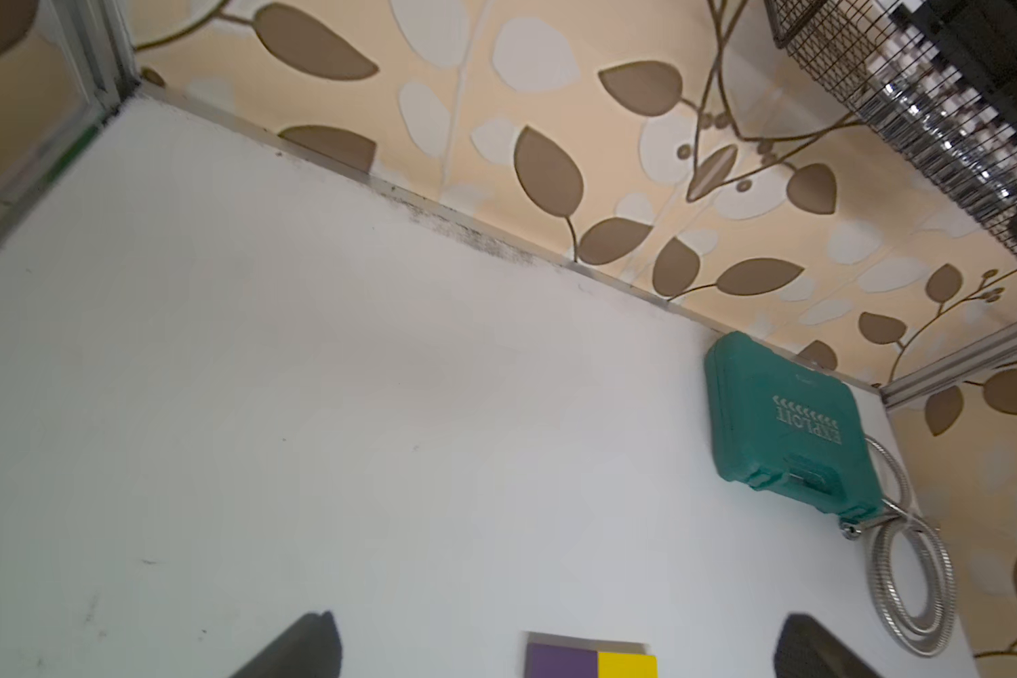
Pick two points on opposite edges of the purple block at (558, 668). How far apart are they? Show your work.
Actual size ~ 6.0 cm
Edge pixels: (525, 666), (597, 671)
Size in pixels = sqrt((597 - 525)**2 + (671 - 666)**2) = 72 px
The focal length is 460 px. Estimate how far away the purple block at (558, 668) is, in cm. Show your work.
Depth = focal length * actual size / size in pixels = 460 * 6.0 / 72 = 38.3 cm
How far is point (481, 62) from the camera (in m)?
0.44
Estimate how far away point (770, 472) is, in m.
0.52
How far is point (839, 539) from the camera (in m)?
0.59
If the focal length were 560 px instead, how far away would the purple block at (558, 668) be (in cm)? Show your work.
Depth = focal length * actual size / size in pixels = 560 * 6.0 / 72 = 46.7 cm
